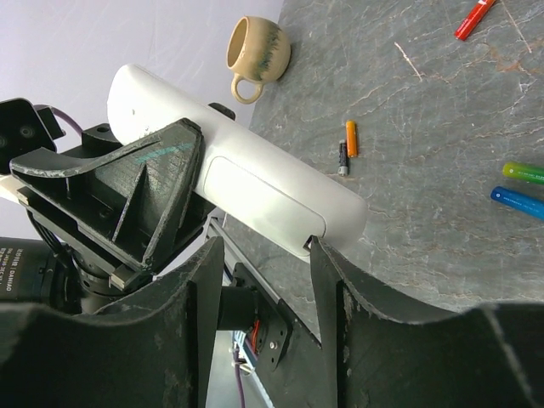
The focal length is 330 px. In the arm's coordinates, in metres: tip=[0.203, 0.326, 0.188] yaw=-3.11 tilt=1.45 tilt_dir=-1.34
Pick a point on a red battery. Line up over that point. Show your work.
Red battery: at (480, 13)
Where the gripper would land: (289, 249)
Error right in the image ≈ 0.063 m
Error up in the image ≈ 0.199 m
Image right, in the arm's axes = (cos(yaw), sin(yaw)) = (cos(-3.11), sin(-3.11)) = (-1.000, -0.032)
Image up, in the arm's axes = (-sin(yaw), cos(yaw)) = (0.032, -1.000)
Move = error right * image right + error up * image up = 0.063 * (-1.000, -0.032) + 0.199 * (0.032, -1.000) = (-0.057, -0.201) m
Goal = tip + move = (0.203, 0.326) + (-0.057, -0.201) = (0.146, 0.125) m
Distance to move = sqrt((-0.057)^2 + (-0.201)^2) = 0.209 m
Already lined up (within 0.02 m)? 0.209 >= 0.02, so no
